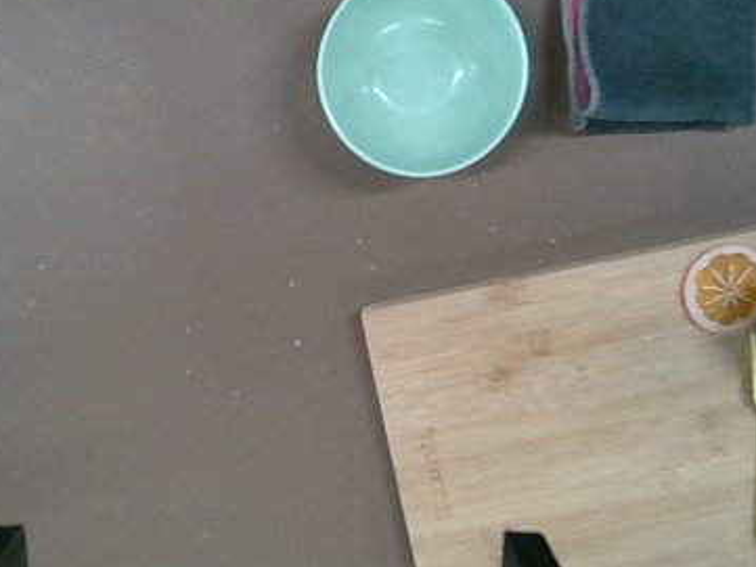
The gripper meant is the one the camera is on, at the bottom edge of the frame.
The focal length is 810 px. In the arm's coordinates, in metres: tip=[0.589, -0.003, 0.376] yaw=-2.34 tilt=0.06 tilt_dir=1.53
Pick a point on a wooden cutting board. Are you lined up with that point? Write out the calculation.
Wooden cutting board: at (560, 404)
Going straight down, the gripper lands at: (328, 258)
Offset right in the image ≈ 0.153 m
Offset up in the image ≈ -0.097 m
Image right, in the arm's axes = (cos(yaw), sin(yaw)) = (cos(-2.34), sin(-2.34)) = (-0.696, -0.718)
Image up, in the arm's axes = (-sin(yaw), cos(yaw)) = (0.718, -0.696)
Move = offset right × image right + offset up × image up = 0.153 × (-0.696, -0.718) + (-0.097) × (0.718, -0.696) = (-0.176, -0.042) m
Target = tip + move = (0.589, -0.003) + (-0.176, -0.042) = (0.413, -0.045) m
Length of the move = √((-0.176)² + (-0.042)²) = 0.181 m
Lined up (within 0.02 m)? 0.181 ≥ 0.02, so no
